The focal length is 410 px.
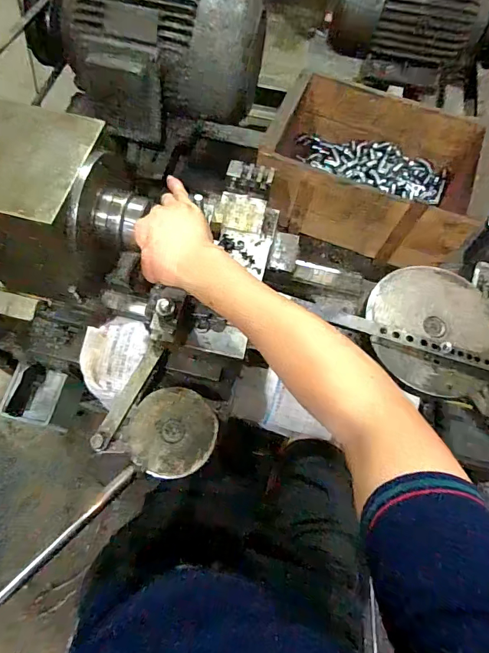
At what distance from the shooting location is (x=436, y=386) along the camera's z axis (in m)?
0.538

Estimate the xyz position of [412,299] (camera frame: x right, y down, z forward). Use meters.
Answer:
(0.236, -0.039, 0.586)

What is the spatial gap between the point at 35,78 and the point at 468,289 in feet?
2.521

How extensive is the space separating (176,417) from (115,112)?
0.510 meters

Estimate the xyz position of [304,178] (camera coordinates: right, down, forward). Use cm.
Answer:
(9.7, -24.0, 67.2)

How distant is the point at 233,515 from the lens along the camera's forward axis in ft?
2.190

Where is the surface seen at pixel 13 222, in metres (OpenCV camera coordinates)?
(-0.337, -0.152, 0.589)

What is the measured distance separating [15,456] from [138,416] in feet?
3.465

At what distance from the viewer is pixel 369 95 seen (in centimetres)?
79.7

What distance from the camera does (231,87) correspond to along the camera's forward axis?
677mm

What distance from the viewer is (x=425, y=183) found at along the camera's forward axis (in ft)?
2.634

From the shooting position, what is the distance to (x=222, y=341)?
48.4 centimetres

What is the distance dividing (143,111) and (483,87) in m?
0.848

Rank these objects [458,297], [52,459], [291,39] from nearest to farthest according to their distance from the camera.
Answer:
[458,297] < [291,39] < [52,459]

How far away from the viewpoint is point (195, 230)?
41.2 cm

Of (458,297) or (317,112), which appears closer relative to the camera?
(458,297)

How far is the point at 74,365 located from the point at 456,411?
2.102ft

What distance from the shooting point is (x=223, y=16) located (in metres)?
0.608

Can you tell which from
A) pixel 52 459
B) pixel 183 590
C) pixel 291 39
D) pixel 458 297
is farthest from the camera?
pixel 52 459

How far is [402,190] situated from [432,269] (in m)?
0.256

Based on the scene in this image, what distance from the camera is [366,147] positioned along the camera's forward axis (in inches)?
31.80

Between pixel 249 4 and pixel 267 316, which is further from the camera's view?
pixel 249 4

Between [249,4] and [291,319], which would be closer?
[291,319]
